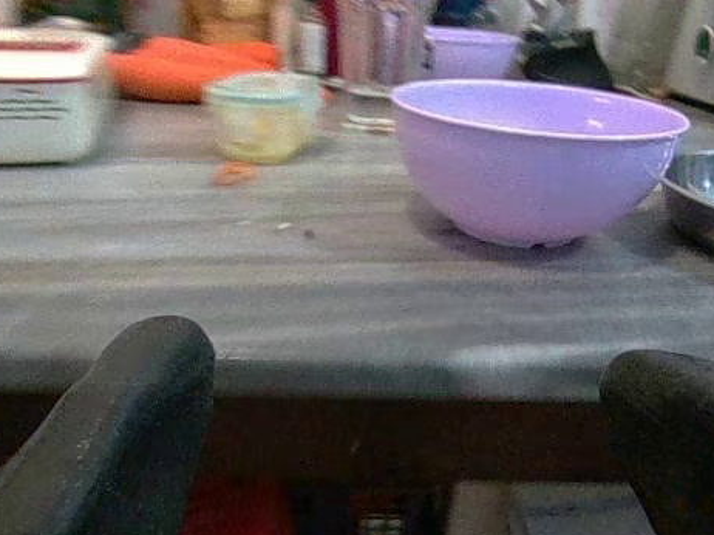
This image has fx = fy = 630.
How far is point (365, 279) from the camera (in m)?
0.276
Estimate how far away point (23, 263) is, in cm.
26.9
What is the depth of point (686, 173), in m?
0.354
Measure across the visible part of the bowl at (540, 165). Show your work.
Real span ≈ 11.8 cm
Opposite edges: (403, 154), (662, 176)
Apparent span = √((662 − 403)² + (176 − 154)²) = 260 px
